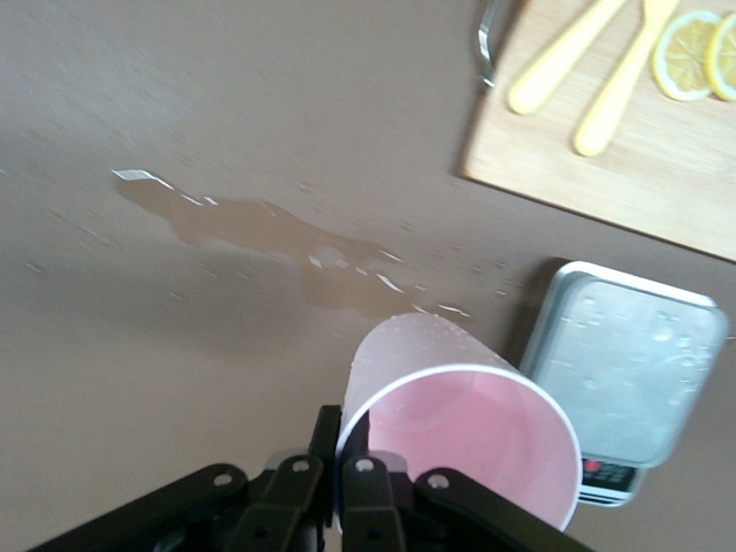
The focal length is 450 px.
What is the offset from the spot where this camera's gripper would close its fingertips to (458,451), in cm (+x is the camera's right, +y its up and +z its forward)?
(4.7, -1.0, 2.5)

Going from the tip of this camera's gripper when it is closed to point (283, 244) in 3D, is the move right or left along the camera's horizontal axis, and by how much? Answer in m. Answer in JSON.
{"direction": "left", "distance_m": 0.054}

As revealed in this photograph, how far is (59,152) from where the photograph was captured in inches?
11.56

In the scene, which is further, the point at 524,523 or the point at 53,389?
the point at 53,389

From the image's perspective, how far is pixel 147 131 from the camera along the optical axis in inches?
11.69

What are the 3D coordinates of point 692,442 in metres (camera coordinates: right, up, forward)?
(0.305, -0.153, 0.419)

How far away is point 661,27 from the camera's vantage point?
302 mm

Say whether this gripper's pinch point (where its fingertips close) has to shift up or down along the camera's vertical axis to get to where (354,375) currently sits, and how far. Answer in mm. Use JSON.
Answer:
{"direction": "up", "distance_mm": 27}

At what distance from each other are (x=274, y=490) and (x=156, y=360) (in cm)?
27.1

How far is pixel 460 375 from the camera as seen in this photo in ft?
0.677

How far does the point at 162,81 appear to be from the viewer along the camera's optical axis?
0.953ft

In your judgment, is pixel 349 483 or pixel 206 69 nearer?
pixel 349 483

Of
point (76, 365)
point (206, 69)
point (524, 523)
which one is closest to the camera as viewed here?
point (524, 523)

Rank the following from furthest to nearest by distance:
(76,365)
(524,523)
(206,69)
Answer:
(76,365), (206,69), (524,523)

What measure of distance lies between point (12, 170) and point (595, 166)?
40.3 centimetres

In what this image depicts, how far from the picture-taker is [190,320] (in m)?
0.333

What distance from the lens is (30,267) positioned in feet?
1.016

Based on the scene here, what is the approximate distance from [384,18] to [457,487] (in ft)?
0.963

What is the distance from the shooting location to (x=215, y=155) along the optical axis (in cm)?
30.6

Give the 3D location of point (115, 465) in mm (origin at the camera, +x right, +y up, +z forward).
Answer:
(-206, -148, 355)

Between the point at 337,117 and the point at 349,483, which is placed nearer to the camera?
the point at 349,483

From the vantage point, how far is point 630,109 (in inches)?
12.38

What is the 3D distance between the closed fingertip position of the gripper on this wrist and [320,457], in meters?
0.040

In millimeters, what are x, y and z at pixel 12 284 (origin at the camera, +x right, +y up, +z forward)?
(-253, -3, 311)

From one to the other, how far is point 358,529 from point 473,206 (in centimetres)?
28.2

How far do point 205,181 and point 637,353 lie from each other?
13.59 inches

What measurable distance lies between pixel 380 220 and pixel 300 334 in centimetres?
10.7
